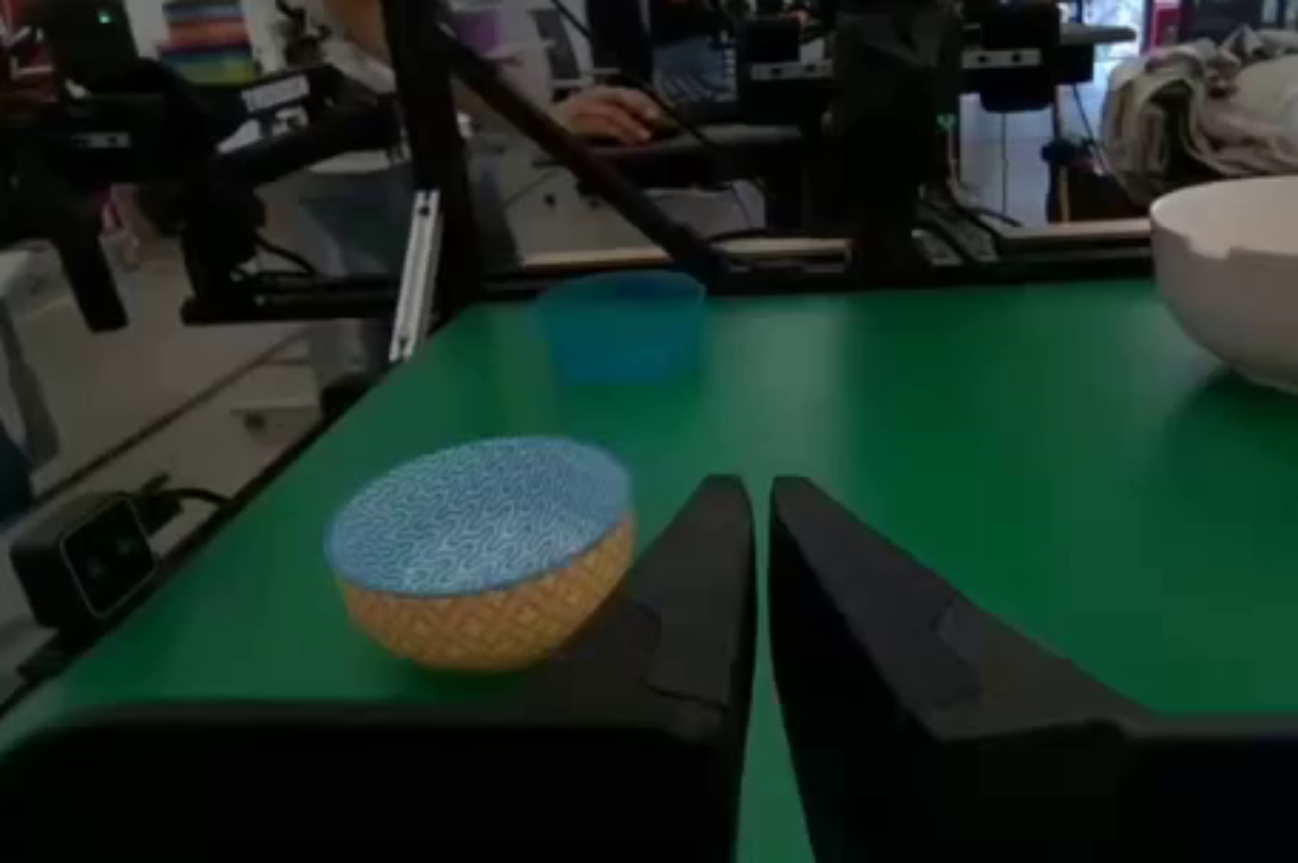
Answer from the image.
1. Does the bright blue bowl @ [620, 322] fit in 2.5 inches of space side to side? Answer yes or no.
No.
